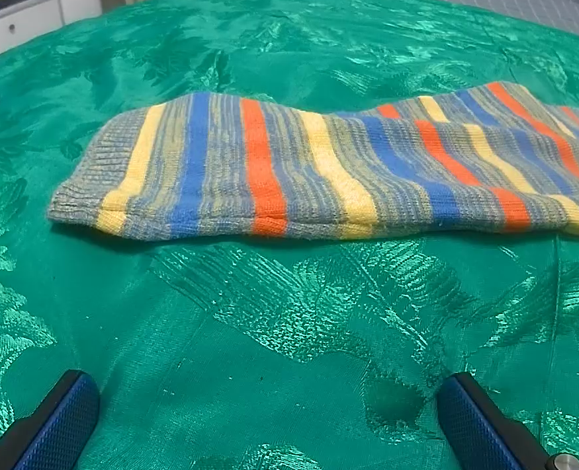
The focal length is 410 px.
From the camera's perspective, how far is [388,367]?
0.304ft

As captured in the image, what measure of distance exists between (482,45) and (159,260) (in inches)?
15.81

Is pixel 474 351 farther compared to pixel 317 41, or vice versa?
pixel 317 41

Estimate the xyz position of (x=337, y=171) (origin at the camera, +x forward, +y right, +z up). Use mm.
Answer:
(147, 17, 23)

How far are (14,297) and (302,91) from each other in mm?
182

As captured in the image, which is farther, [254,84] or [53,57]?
[53,57]

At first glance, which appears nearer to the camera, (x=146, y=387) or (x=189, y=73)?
(x=146, y=387)

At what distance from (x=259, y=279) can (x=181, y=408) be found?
43 mm

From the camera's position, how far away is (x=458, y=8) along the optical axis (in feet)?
2.063

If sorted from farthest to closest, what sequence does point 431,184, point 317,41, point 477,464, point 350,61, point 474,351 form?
1. point 317,41
2. point 350,61
3. point 431,184
4. point 474,351
5. point 477,464

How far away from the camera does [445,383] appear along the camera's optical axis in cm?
8.8

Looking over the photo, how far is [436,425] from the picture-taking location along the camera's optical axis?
0.084m

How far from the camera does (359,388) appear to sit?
8.8 cm

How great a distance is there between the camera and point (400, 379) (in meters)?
0.090

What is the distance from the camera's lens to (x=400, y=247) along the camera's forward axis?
123 millimetres

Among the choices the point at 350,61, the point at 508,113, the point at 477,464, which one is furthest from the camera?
the point at 350,61

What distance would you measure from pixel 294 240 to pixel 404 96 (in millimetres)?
145

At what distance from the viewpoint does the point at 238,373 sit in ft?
0.297

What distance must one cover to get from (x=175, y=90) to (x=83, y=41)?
25.0cm

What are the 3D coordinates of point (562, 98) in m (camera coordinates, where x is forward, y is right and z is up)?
(0.261, 0.220, 0.112)

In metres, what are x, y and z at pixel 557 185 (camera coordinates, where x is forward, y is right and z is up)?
(0.147, 0.115, 0.023)

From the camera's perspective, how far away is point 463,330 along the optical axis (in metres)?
0.100

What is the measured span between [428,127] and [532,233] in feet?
0.230
